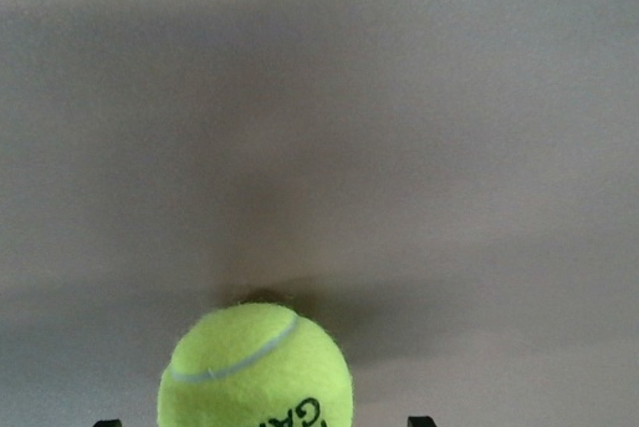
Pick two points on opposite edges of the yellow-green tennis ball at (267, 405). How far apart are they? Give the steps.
Physical size ≈ 6.0 cm
Endpoints: (158, 405), (352, 405)
Size in the image = 352 - 158 = 194 px
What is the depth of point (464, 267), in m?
0.173
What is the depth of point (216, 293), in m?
0.181
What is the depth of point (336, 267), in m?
0.175
